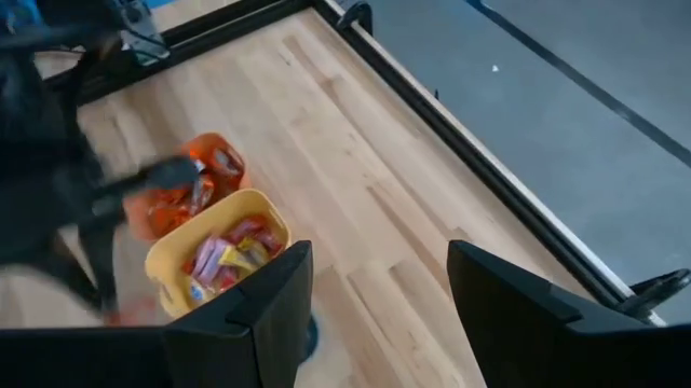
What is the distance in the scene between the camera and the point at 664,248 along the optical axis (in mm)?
1378

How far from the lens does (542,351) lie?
0.062 m

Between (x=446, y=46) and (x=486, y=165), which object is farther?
(x=446, y=46)

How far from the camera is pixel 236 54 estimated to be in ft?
2.106

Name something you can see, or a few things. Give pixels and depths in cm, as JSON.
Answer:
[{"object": "yellow tray", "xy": [220, 253], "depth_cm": 43.1}]

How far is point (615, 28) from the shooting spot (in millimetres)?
2017

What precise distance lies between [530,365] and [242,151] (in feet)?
1.714

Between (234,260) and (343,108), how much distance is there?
0.961ft

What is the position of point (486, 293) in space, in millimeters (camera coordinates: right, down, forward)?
(31, 23, 82)

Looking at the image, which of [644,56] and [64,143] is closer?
[64,143]

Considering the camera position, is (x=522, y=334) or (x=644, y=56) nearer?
(x=522, y=334)

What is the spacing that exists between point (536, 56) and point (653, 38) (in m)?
0.692

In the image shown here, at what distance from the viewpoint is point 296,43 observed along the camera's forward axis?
2.131 feet

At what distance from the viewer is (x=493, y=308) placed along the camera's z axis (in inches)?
3.09

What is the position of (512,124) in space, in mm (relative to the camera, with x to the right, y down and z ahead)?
(790, -349, 1718)

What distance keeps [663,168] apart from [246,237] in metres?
1.905

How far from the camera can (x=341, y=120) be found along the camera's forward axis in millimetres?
559

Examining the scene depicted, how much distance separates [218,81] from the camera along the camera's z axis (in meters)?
0.611
